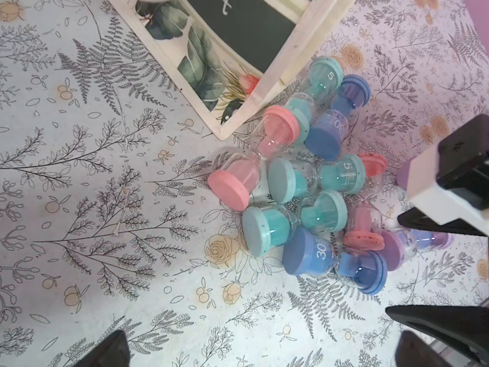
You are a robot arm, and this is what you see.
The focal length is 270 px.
The lateral shift required before the jaws line up with the bag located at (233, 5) is 2.3 centimeters left.
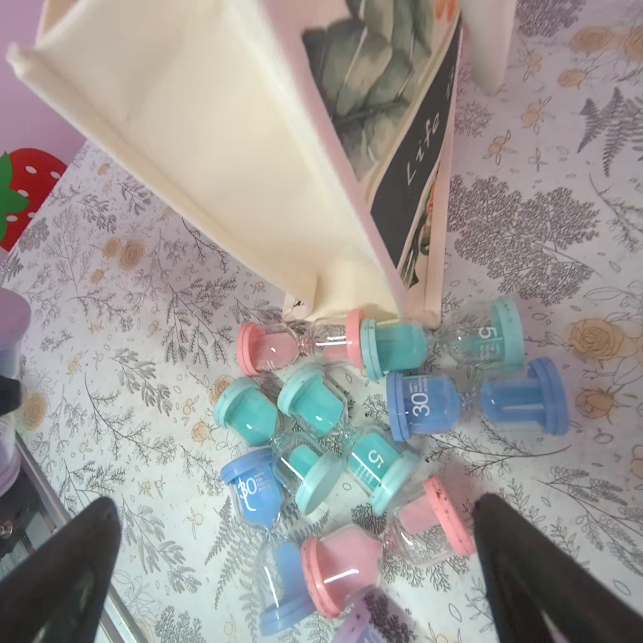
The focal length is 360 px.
The lateral shift required before the jaws line up with the canvas bag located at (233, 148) is 2.8 centimeters left.
